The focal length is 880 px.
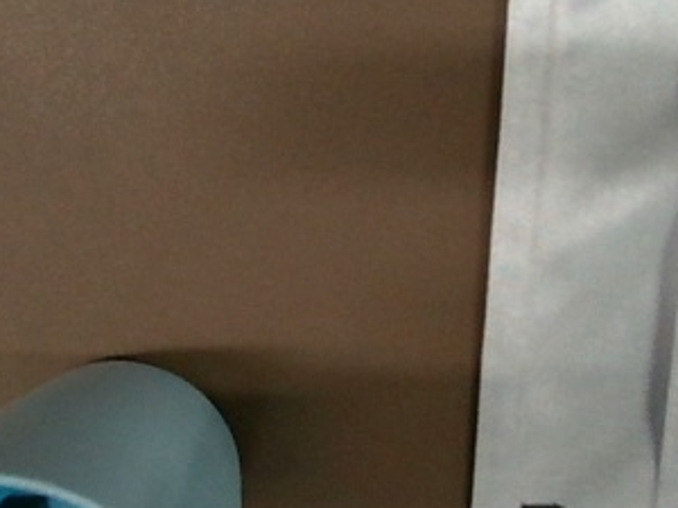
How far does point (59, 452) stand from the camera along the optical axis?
148 mm

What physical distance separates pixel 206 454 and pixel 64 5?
0.344ft

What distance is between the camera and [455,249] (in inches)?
8.11

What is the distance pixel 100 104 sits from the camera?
7.90 inches

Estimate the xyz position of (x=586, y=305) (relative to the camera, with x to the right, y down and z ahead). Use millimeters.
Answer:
(58, 12, 206)

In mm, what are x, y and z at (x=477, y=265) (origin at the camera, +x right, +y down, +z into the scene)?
(33, 2, 207)

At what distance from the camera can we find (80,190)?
205 mm

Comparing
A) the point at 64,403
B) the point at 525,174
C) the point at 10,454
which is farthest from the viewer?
the point at 525,174

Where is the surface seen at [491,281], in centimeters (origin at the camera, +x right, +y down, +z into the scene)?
(3.6, 0.6, 20.6)

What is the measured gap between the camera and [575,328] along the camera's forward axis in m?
0.208

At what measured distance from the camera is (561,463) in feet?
0.705

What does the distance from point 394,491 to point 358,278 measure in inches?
2.16

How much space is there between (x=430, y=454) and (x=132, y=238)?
0.293ft

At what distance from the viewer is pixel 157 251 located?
20.8 cm

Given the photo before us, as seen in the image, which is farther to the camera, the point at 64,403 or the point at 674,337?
the point at 674,337

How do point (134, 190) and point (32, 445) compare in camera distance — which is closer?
point (32, 445)

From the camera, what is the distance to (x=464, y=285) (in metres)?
0.208

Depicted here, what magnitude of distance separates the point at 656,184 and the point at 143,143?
11.8cm

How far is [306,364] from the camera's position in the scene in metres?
0.213

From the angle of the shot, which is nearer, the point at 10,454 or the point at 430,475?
the point at 10,454

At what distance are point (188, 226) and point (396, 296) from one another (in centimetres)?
5.2

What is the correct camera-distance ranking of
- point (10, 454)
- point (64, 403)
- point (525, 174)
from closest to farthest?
point (10, 454) → point (64, 403) → point (525, 174)
